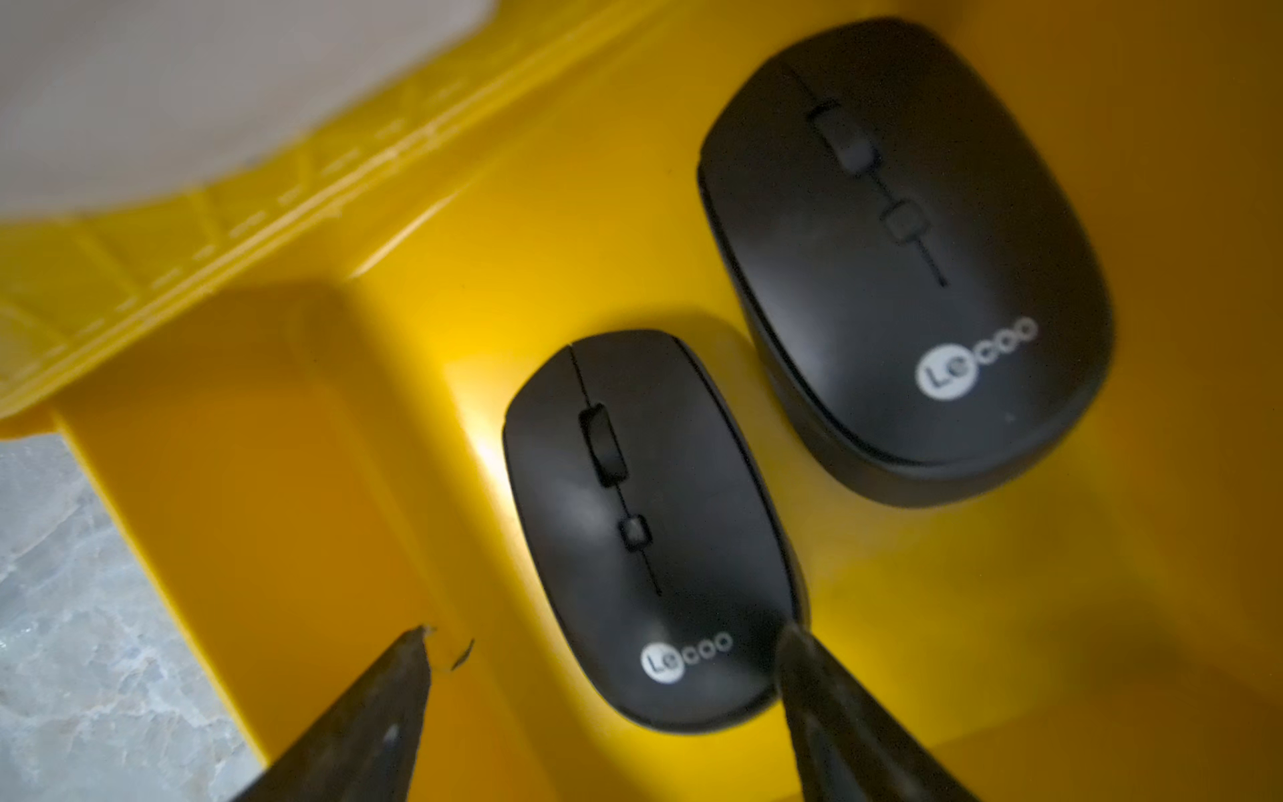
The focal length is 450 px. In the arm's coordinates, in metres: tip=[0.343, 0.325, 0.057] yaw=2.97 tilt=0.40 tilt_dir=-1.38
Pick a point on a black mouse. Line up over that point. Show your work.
Black mouse: at (906, 248)
Going straight down, the gripper lands at: (626, 642)
Offset right in the image ≈ 0.053 m
Offset up in the image ≈ 0.078 m
Image right, in the arm's axes = (cos(yaw), sin(yaw)) = (cos(2.97), sin(2.97)) = (-0.985, 0.171)
Image up, in the arm's axes = (-sin(yaw), cos(yaw)) = (-0.171, -0.985)
Move = offset right × image right + offset up × image up = 0.053 × (-0.985, 0.171) + 0.078 × (-0.171, -0.985) = (-0.066, -0.068) m
Target = tip + move = (0.343, 0.325) + (-0.066, -0.068) = (0.277, 0.257) m
Distance to move = √((-0.066)² + (-0.068)²) = 0.095 m
Lined up before the move (within 0.02 m)? 0.095 ≥ 0.02, so no
